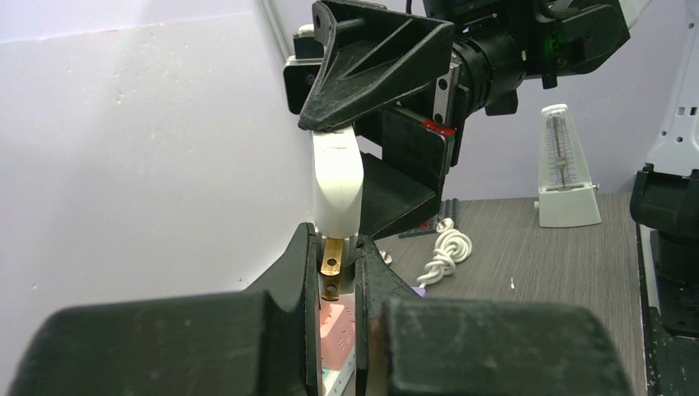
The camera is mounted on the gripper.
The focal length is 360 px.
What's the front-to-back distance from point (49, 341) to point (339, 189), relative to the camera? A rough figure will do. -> Point (339, 189) is farther by 9 centimeters.
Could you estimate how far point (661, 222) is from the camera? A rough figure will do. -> Looks like 39 centimeters.
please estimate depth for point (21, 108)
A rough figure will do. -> Depth: 55 centimeters.
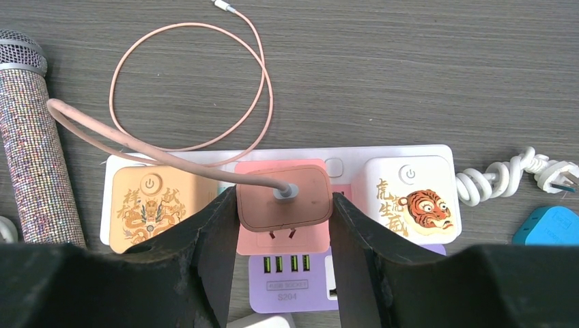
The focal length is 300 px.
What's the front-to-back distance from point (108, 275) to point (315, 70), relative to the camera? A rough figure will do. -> Point (315, 70) is farther by 25 centimeters.
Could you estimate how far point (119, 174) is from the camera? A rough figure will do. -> Looks like 19 centimeters.
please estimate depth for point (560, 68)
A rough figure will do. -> Depth: 29 centimeters.
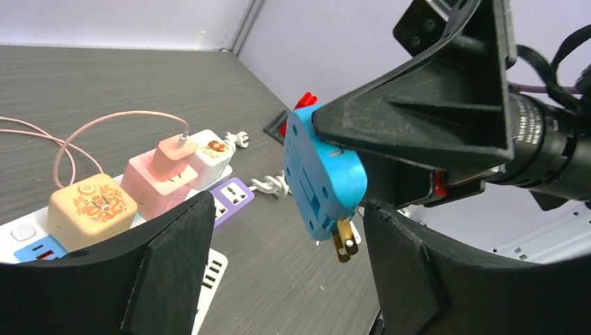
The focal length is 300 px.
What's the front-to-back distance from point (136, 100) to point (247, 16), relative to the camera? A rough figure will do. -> Point (247, 16) is farther by 31 centimeters.
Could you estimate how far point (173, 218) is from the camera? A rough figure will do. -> Looks like 11 centimeters.
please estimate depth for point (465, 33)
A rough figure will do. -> Depth: 15 centimeters.
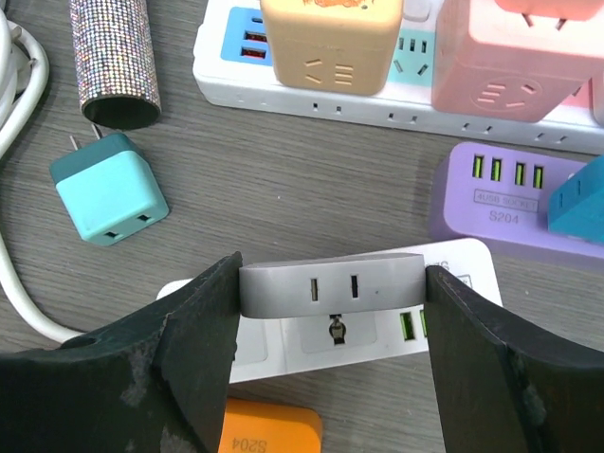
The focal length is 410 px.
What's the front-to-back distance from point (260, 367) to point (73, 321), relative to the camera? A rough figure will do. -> Point (73, 321) is farther by 4 centimeters.
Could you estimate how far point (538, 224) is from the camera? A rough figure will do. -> Looks like 19 centimeters.
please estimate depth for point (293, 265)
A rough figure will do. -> Depth: 13 centimeters.
